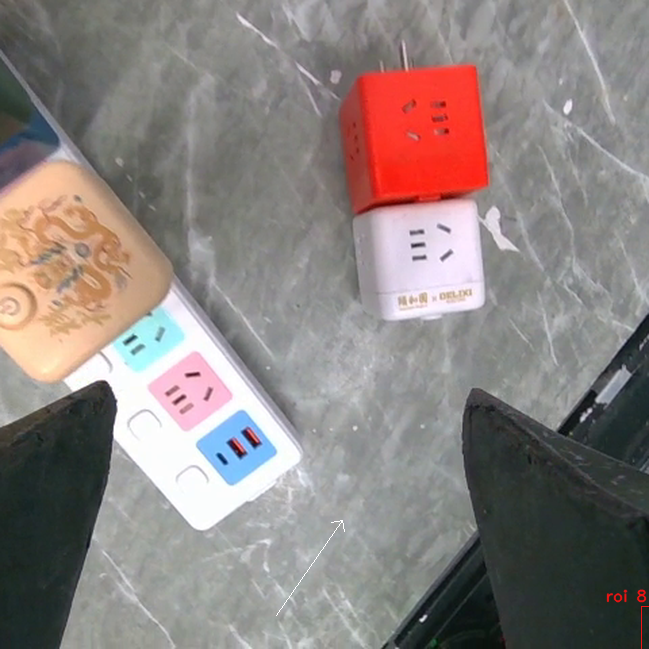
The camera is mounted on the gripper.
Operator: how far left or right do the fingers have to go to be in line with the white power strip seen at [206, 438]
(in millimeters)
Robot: Left 54 millimetres
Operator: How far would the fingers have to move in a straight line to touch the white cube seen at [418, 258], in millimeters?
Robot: 164 millimetres
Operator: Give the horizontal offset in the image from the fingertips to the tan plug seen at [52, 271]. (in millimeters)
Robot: Left 77 millimetres
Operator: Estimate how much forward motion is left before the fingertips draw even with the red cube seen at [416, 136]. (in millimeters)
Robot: 165 millimetres
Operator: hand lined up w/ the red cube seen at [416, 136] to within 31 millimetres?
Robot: No
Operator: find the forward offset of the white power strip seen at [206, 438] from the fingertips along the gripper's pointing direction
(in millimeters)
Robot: 76 millimetres
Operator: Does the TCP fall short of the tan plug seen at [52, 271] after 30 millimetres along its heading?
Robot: Yes
